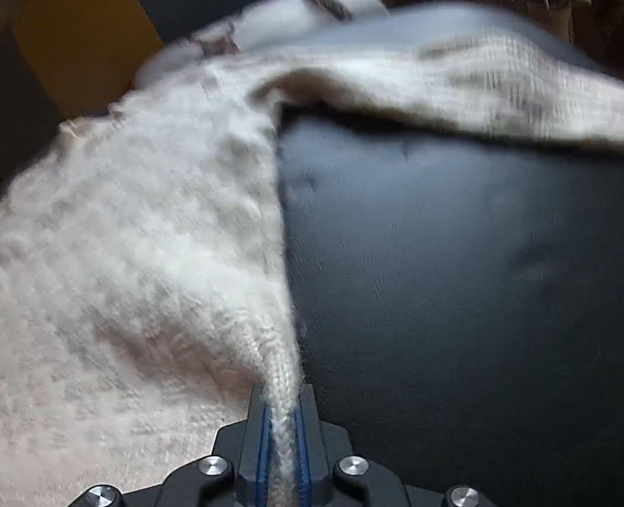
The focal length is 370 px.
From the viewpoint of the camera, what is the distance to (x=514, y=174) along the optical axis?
0.195 m

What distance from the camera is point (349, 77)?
0.871ft

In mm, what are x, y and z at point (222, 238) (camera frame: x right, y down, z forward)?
(-54, -10, 215)

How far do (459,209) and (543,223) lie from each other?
50mm

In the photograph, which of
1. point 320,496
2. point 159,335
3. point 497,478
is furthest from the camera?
point 159,335

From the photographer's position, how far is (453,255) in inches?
6.98

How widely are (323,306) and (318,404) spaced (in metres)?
0.051

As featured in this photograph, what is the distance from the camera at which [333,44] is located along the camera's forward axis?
0.383 meters

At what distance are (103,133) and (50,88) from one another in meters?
0.714

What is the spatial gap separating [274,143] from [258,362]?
171 mm

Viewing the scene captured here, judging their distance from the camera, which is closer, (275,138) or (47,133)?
(275,138)

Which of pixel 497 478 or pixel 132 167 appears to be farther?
pixel 132 167

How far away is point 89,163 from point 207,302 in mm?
306

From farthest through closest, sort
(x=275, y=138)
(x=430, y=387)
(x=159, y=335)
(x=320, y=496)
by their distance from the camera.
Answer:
1. (x=275, y=138)
2. (x=159, y=335)
3. (x=430, y=387)
4. (x=320, y=496)

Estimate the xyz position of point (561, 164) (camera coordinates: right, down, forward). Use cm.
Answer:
(16.1, -6.1, 18.8)

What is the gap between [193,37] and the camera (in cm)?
72.5

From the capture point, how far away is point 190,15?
0.756m

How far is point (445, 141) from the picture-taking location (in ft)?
0.741

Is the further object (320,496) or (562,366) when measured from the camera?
(562,366)

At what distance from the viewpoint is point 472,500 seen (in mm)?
59

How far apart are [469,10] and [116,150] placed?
0.483 m

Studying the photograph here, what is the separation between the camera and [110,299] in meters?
0.206

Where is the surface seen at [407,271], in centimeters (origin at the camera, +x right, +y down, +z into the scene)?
(4.9, 0.8, 18.1)
